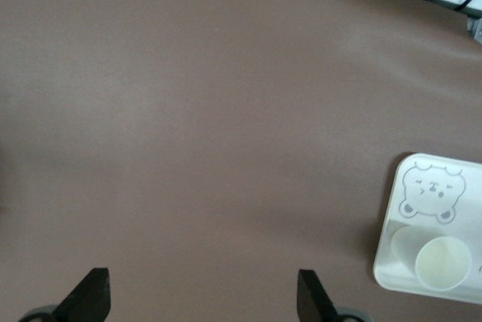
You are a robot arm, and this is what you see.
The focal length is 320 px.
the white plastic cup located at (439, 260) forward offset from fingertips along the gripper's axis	264 millimetres
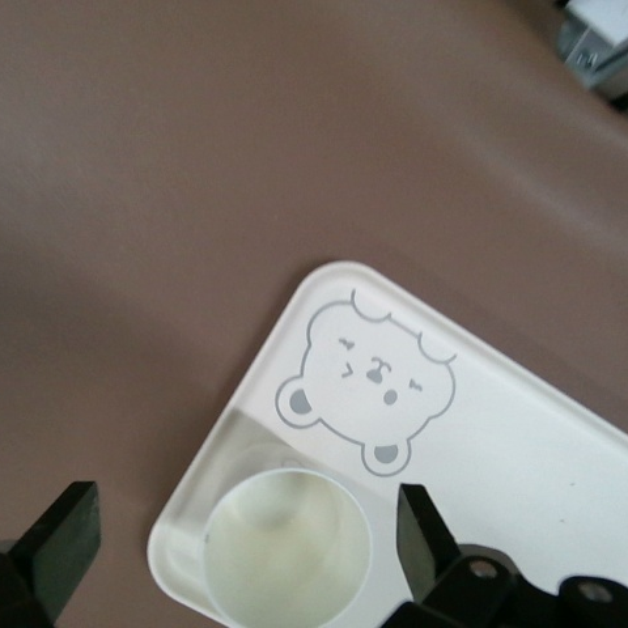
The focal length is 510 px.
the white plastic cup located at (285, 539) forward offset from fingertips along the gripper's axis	127 millimetres
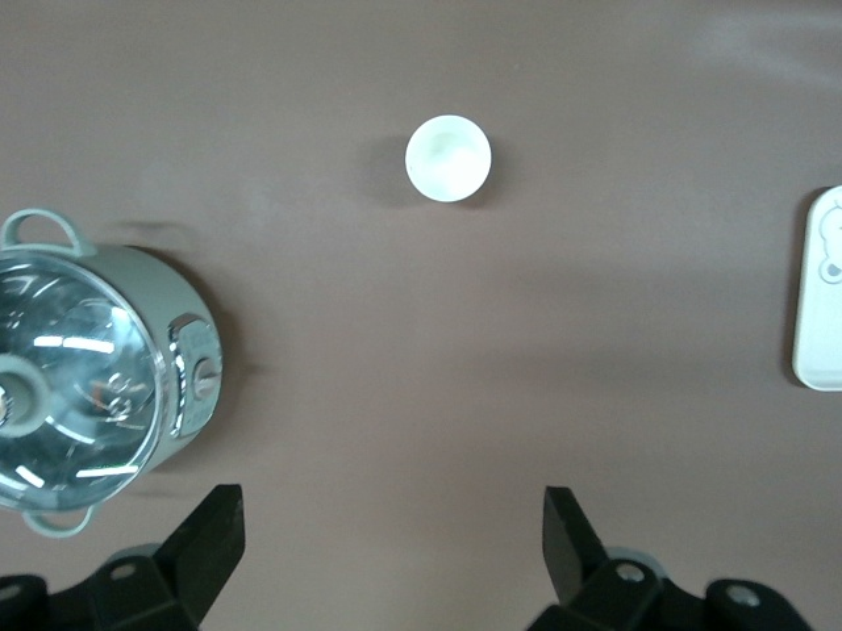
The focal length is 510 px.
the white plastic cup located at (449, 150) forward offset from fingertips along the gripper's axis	363 millimetres
